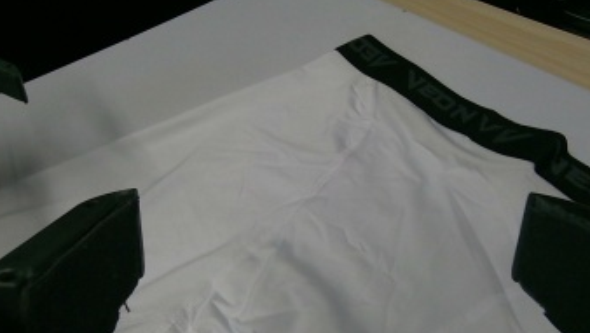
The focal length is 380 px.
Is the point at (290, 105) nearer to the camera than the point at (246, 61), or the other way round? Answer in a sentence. Depth-wise, of the point at (246, 61) and the point at (290, 105), the nearer is the point at (290, 105).
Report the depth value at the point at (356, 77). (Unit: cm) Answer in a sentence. From the lens, the point at (356, 77) is about 33.4 cm away.
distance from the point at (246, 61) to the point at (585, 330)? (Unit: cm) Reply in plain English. Straight-line distance, the point at (246, 61) to the point at (585, 330): 35.6 cm.
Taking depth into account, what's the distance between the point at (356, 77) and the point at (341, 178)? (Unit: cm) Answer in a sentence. The real-world distance between the point at (356, 77) and the point at (341, 178) is approximately 11.3 cm.
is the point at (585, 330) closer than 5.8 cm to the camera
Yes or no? No.
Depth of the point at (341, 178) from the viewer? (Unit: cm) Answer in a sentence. The camera sees the point at (341, 178) at a depth of 26.5 cm.
